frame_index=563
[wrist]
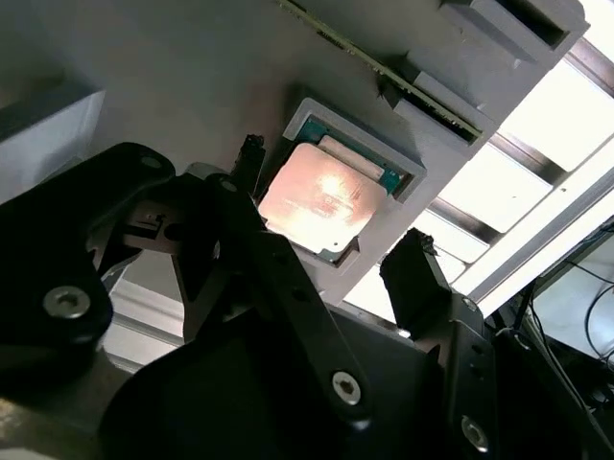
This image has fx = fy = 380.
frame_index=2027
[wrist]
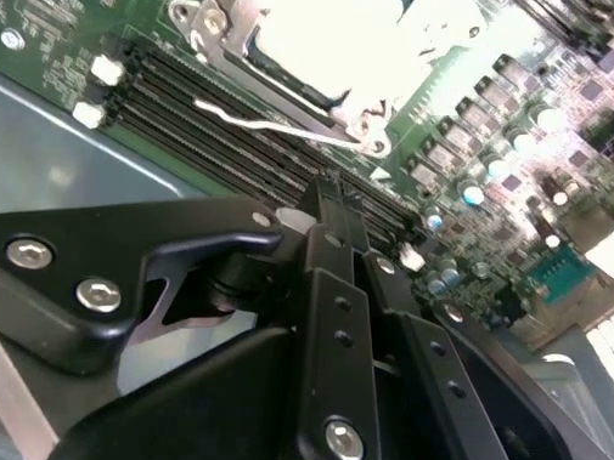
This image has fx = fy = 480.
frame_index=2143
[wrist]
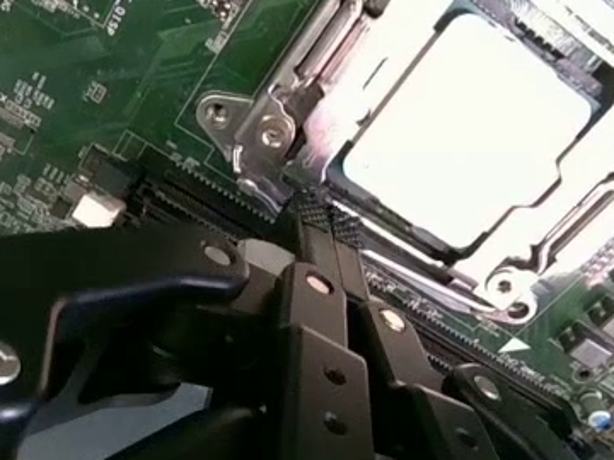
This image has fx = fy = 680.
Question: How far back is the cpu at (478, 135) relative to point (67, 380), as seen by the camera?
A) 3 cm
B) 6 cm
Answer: B

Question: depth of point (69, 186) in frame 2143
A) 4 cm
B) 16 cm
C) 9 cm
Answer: B

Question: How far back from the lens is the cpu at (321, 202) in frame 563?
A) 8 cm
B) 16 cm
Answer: B

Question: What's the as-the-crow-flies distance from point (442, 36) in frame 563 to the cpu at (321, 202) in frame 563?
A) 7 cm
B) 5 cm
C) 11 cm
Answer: A

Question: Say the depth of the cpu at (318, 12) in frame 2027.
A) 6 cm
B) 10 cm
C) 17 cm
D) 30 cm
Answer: C

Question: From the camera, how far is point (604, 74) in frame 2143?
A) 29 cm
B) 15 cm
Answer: B

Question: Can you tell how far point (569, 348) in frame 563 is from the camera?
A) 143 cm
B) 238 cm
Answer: A

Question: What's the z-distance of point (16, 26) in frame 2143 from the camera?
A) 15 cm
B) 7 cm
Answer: A

